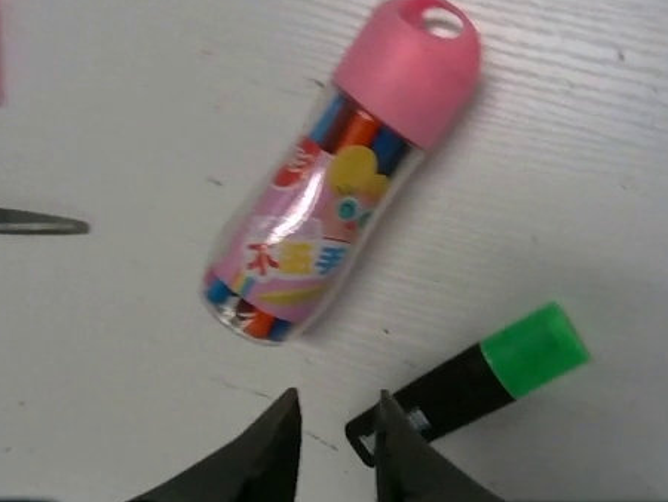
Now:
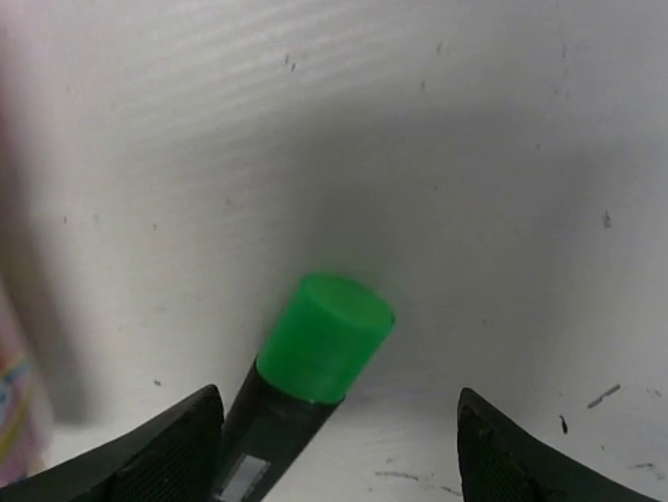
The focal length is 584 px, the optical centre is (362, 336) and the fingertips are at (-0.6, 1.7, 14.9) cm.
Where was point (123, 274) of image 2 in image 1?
[434, 247]
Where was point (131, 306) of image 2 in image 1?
[418, 269]
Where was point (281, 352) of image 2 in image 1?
[506, 334]
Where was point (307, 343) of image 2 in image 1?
[533, 335]
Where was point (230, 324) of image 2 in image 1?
[471, 312]
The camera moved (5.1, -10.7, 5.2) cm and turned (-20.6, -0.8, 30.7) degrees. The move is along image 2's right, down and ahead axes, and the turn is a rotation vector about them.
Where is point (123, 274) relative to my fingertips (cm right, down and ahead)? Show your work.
Same point in image 1: (434, 247)
Lens distortion: small
With the camera's turn undone = (434, 247) rotated by (20.6, 0.8, -30.7) degrees = (328, -13)
Disparity in y = -13 - 274 = -287 px
Pixels from centre = -13 - 336 = -349 px
Depth = (focal length * move down - pixels from centre * move ahead) / disparity = (584 * (-10.7) - (-349) * 5.2) / (-287) = (-6248.8 - (-1814.8)) / (-287) = -4434 / (-287) = 15.4 cm
Right of the camera = (x - centre x) * depth / focal length = (123 - 362) * 15.4 / 584 = -6.3 cm
Down from the camera = (y - centre y) * depth / focal length = (274 - 336) * 15.4 / 584 = -1.6 cm
Offset = (right, down, depth) - fingertips = (-6.3, -1.6, 15.4) - (-0.6, 1.7, 14.9) = (-5.7, -3.3, 0.5) cm
Between the fingers? no
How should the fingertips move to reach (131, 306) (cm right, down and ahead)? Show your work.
Same point in image 1: (418, 269)
Lens distortion: small
With the camera's turn undone = (418, 269) rotated by (20.6, 0.8, -30.7) degrees = (326, 22)
Disparity in y = 22 - 306 = -284 px
Pixels from centre = 22 - 336 = -314 px
Depth = (focal length * move down - pixels from centre * move ahead) / disparity = (584 * (-10.7) - (-314) * 5.2) / (-284) = (-6248.8 - (-1632.8)) / (-284) = -4616 / (-284) = 16.3 cm
Right of the camera = (x - centre x) * depth / focal length = (131 - 362) * 16.3 / 584 = -6.4 cm
Down from the camera = (y - centre y) * depth / focal length = (306 - 336) * 16.3 / 584 = -0.8 cm
Offset = (right, down, depth) - fingertips = (-6.4, -0.8, 16.3) - (-0.6, 1.7, 14.9) = (-5.8, -2.5, 1.4) cm
Between the fingers? no
